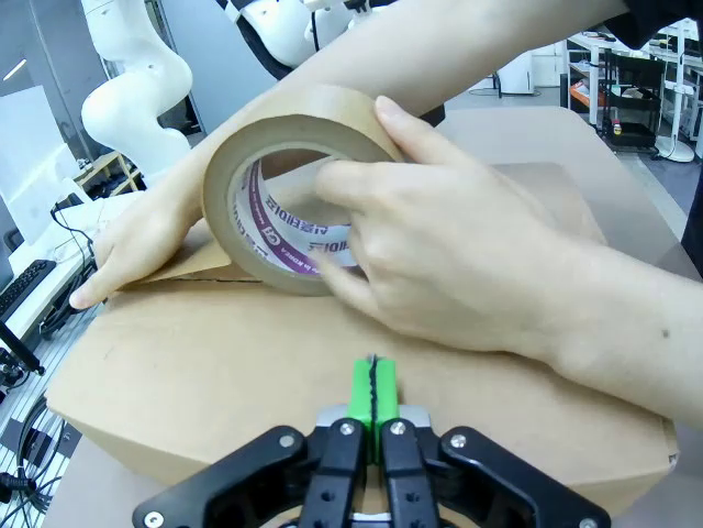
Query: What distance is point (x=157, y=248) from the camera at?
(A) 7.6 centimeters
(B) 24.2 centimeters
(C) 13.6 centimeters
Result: B
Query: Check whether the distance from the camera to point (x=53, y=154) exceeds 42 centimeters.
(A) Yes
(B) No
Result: A
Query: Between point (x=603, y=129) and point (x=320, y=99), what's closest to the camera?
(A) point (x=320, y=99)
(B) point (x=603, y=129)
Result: A
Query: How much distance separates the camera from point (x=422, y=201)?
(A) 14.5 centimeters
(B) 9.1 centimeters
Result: A
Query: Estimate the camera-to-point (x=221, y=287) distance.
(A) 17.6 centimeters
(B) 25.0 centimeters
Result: B
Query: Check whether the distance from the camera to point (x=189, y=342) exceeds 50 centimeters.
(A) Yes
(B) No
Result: B
